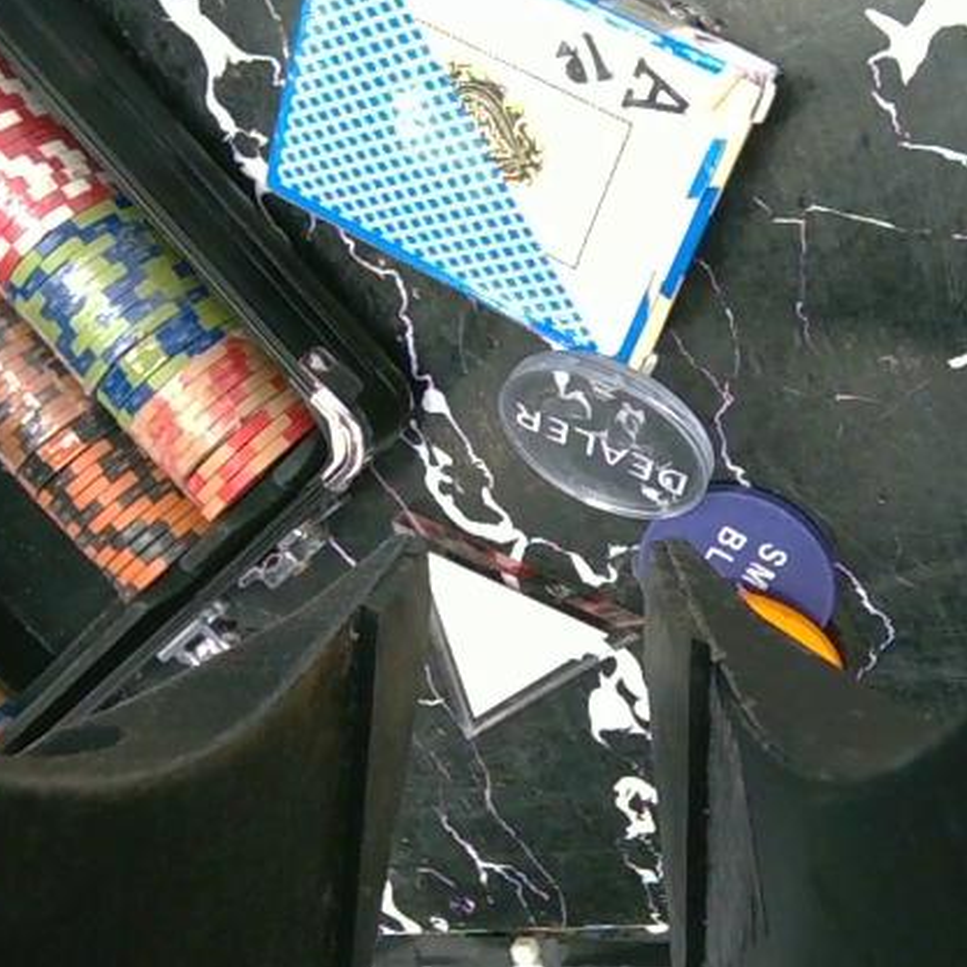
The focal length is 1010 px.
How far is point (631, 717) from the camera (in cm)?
27.3
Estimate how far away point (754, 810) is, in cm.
5.9
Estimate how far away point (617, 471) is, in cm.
23.5
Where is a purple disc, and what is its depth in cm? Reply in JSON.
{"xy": [761, 543], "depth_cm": 23.2}
